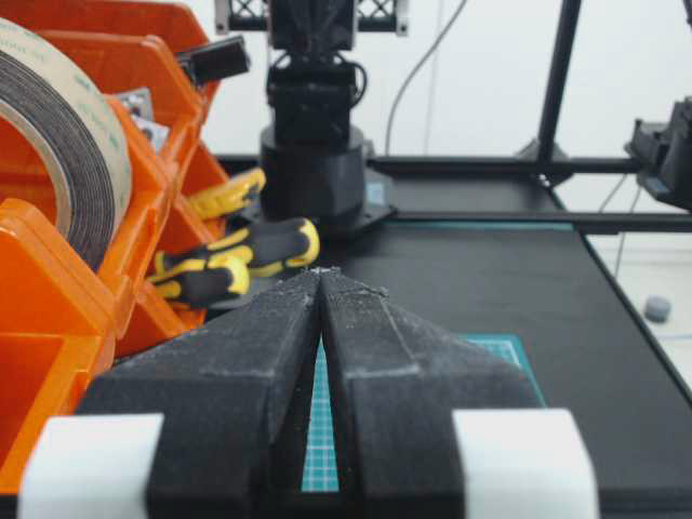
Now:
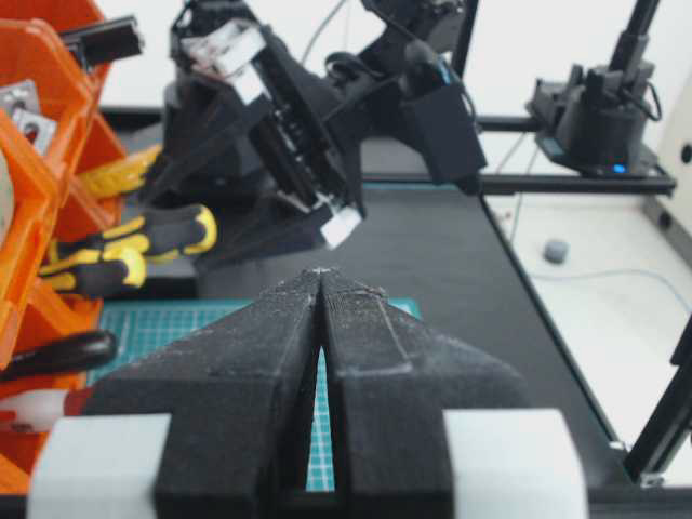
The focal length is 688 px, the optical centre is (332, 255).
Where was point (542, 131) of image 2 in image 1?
[644, 171]
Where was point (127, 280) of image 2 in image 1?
[231, 288]
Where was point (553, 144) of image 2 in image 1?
[657, 183]
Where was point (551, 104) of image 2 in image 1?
[654, 143]
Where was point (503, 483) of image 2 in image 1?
on the gripper
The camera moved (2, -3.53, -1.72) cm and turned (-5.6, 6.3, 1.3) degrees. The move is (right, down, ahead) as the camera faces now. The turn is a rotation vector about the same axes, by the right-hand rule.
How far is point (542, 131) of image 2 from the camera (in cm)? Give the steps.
Match in image 1: (644, 171)
Lens distortion: small
Corrected for the turn = (644, 171) rotated by (5.6, -6.3, -1.3) degrees = (558, 101)
Shift in y = 101 − 131 = -30 px
Pixels from centre = 101 − 255 = -154 px
Depth = (focal length × move down − pixels from centre × move ahead) / shift = (688 × (-3.53) − (-154) × (-1.72)) / (-30) = (-2428.64 − 264.88) / (-30) = -2693.52 / (-30) = 89.8 cm
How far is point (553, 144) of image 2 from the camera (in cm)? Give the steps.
Match in image 1: (657, 183)
Lens distortion: small
Corrected for the turn = (657, 183) rotated by (5.6, -6.3, -1.3) degrees = (570, 112)
Shift in y = 112 − 144 = -32 px
Pixels from centre = 112 − 255 = -143 px
Depth = (focal length × move down − pixels from centre × move ahead) / shift = (688 × (-3.53) − (-143) × (-1.72)) / (-32) = (-2428.64 − 245.96) / (-32) = -2674.6 / (-32) = 83.6 cm
